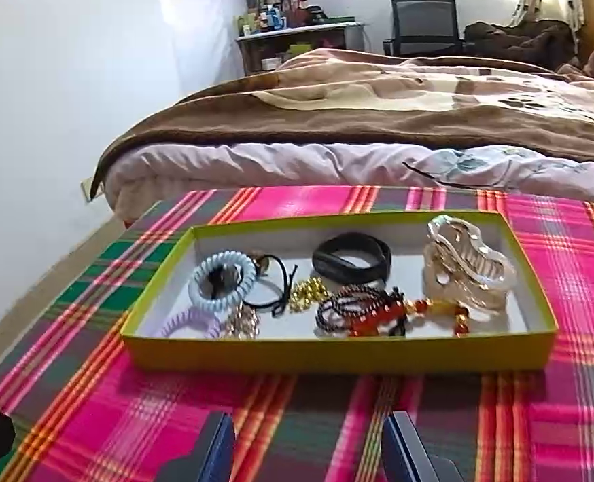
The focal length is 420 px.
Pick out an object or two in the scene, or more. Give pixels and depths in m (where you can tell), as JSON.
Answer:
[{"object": "black band", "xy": [351, 261]}, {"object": "purple coil tie", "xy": [191, 323]}, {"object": "yellow-green tray", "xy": [342, 354], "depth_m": 0.232}, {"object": "brown blanket", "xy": [444, 113], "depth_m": 0.902}, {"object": "pale blue coil hair tie", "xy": [223, 273]}]

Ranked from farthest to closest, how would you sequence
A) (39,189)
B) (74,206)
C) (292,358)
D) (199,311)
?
(74,206) > (39,189) > (199,311) > (292,358)

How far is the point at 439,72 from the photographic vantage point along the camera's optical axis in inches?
60.10

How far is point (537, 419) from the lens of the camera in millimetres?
191

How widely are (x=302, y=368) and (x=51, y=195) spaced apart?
4.930 ft

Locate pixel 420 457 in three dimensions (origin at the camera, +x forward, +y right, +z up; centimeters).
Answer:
(8.4, 2.9, -4.9)

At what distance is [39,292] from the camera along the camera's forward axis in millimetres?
1325

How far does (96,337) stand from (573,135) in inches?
39.81

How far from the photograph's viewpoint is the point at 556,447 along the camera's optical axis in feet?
0.56

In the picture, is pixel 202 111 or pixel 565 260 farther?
pixel 202 111

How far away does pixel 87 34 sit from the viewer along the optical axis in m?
1.46

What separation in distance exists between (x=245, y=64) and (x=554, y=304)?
9.034ft

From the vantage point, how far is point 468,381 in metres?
0.23

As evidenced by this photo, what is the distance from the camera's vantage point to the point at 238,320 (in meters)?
0.30

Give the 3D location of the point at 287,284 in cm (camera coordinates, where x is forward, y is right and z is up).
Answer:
(31.5, -0.7, -3.3)

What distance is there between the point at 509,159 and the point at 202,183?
591 millimetres

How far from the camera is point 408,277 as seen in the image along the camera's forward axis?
0.32 m

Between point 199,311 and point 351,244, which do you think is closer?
point 199,311
